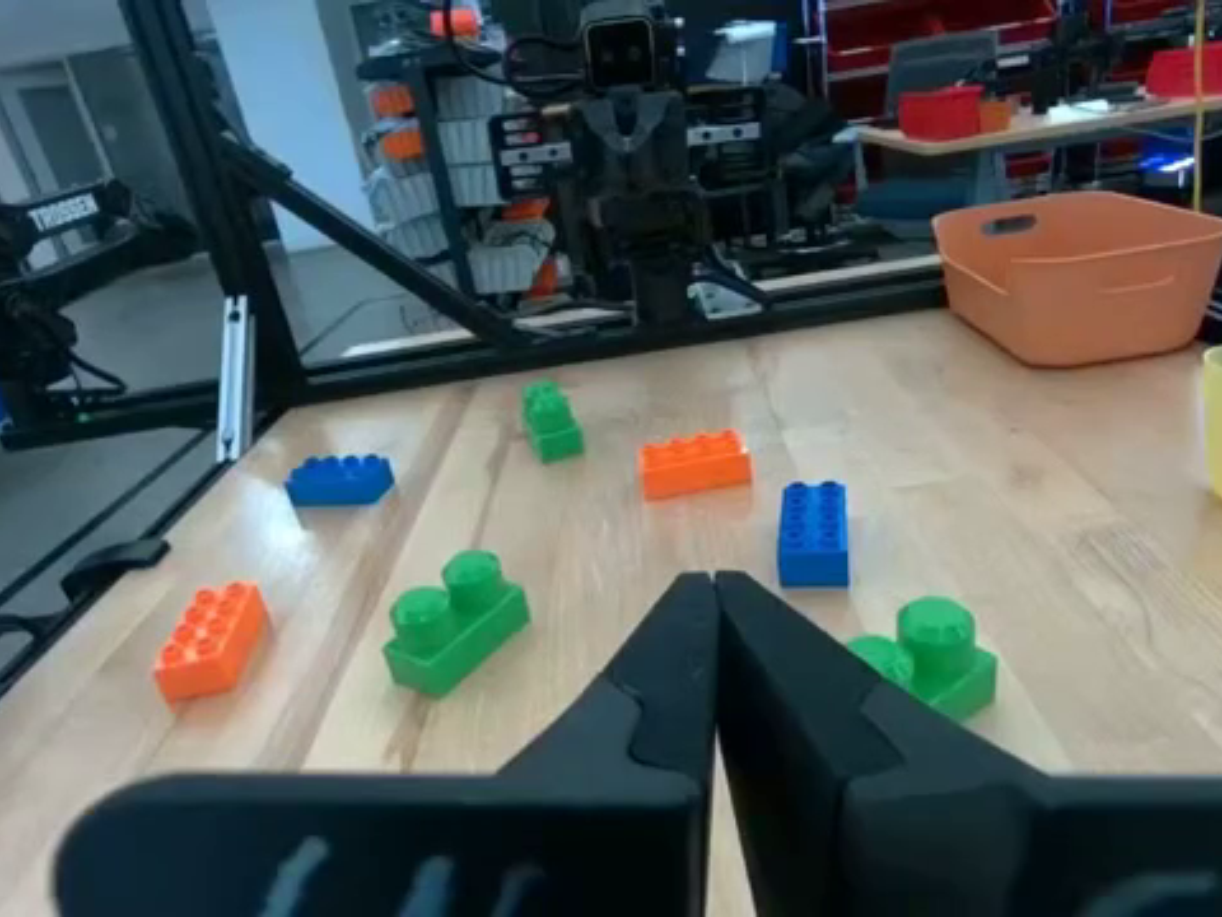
The estimated width of the blue studded plastic brick at pixel x=813, y=536 is three centimetres.
Ranking the blue studded plastic brick at pixel x=813, y=536 and the orange block at pixel x=701, y=462 by depth, the farther comes out as the orange block.
